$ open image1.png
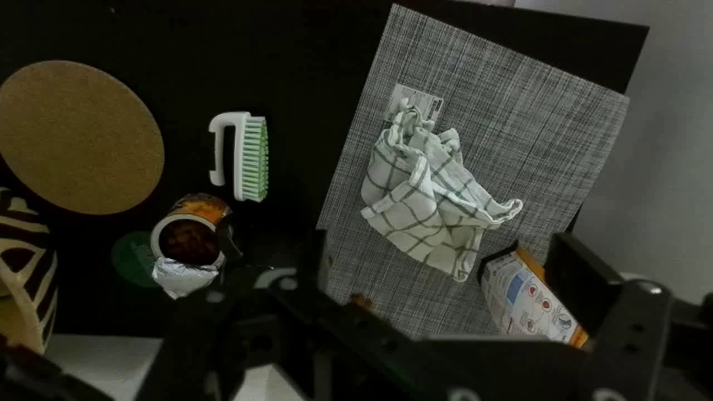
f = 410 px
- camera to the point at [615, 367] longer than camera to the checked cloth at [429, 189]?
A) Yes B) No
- B
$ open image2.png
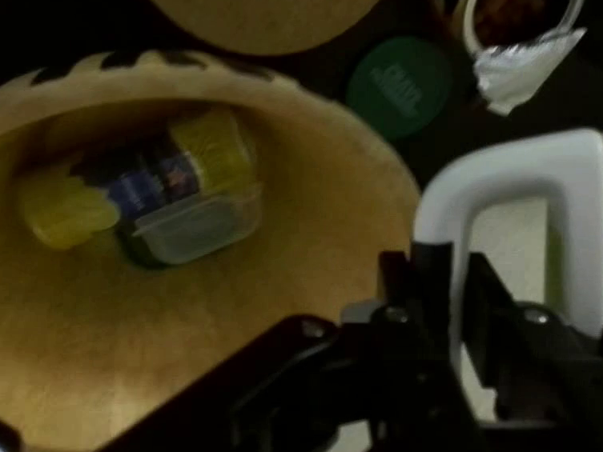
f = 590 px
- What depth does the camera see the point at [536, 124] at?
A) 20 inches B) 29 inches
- A
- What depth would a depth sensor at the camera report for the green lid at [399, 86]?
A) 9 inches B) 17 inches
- B
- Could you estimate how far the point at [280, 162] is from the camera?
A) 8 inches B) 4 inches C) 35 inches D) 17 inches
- D
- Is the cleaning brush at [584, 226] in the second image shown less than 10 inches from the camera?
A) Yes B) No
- A
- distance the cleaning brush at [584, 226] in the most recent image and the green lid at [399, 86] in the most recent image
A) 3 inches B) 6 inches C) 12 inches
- C
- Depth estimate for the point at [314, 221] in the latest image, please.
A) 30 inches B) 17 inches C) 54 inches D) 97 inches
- B
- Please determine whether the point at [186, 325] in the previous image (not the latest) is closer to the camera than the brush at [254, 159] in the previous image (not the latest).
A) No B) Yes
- B
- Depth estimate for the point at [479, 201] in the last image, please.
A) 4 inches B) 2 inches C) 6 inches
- C
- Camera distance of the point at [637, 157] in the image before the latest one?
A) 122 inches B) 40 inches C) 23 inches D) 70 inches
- C
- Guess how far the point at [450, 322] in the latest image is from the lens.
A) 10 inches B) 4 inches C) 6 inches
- C
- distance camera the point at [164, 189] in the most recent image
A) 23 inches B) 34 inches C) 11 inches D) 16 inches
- D
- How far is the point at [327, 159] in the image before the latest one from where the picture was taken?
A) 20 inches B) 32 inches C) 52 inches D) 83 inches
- A
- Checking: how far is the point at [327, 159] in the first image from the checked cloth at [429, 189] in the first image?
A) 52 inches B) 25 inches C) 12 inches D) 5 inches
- D
